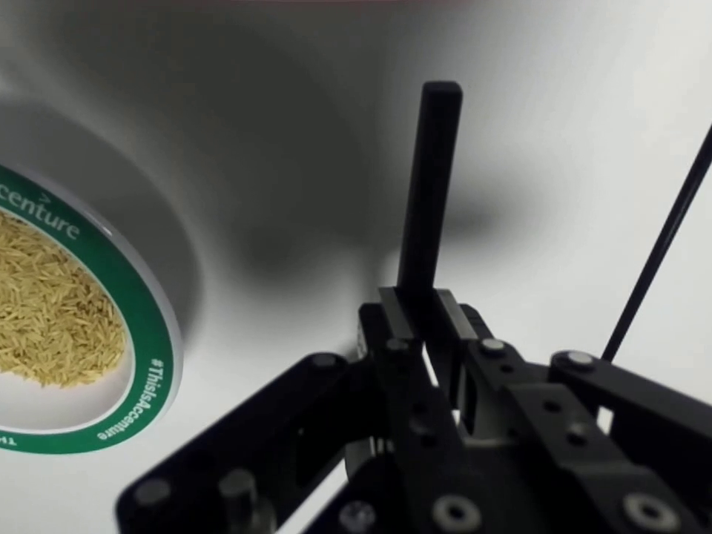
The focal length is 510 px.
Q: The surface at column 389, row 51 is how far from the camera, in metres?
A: approximately 0.181 m
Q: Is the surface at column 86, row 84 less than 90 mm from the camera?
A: no
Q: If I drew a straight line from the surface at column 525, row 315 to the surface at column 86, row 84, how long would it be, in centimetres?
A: approximately 21.5 cm
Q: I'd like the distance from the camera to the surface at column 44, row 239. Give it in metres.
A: approximately 0.204 m
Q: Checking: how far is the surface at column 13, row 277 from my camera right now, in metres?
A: approximately 0.216 m
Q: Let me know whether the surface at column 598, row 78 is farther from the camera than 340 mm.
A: no
